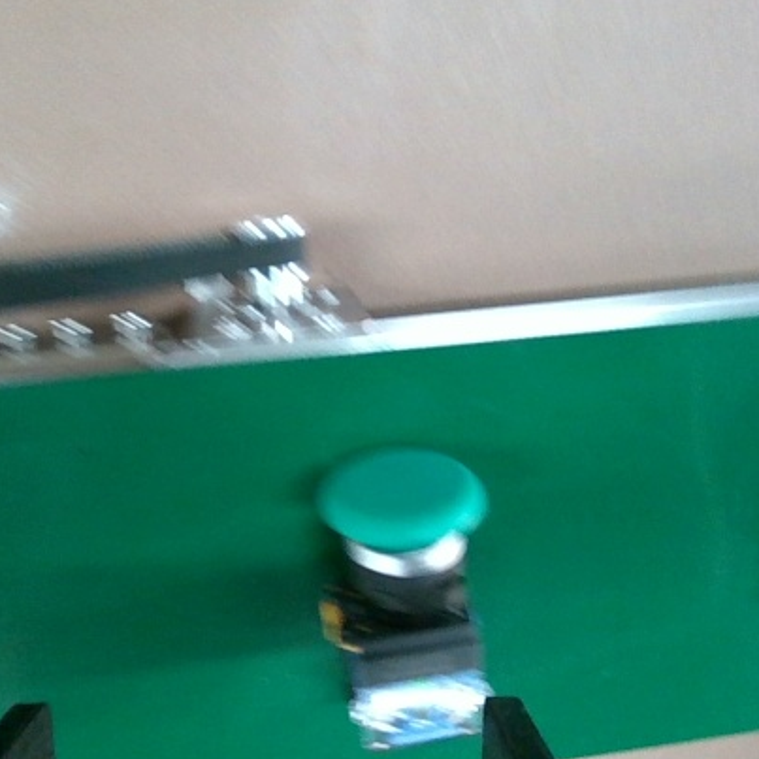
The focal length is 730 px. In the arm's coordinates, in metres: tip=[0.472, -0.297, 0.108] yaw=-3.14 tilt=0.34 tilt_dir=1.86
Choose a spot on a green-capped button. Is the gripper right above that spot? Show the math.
Green-capped button: pixel (402, 518)
Spot straight below the gripper: (265, 597)
Offset right in the image ≈ 0.036 m
Offset up in the image ≈ 0.030 m
Image right, in the arm's axes = (cos(yaw), sin(yaw)) = (cos(-3.14), sin(-3.14)) = (-1.000, -0.002)
Image up, in the arm's axes = (-sin(yaw), cos(yaw)) = (0.002, -1.000)
Move = offset right × image right + offset up × image up = 0.036 × (-1.000, -0.002) + 0.030 × (0.002, -1.000) = (-0.036, -0.030) m
New position = tip + move = (0.472, -0.297) + (-0.036, -0.030) = (0.436, -0.327) m
Length of the move = √((-0.036)² + (-0.030)²) = 0.047 m
Lined up (within 0.02 m)? 0.047 ≥ 0.02, so no
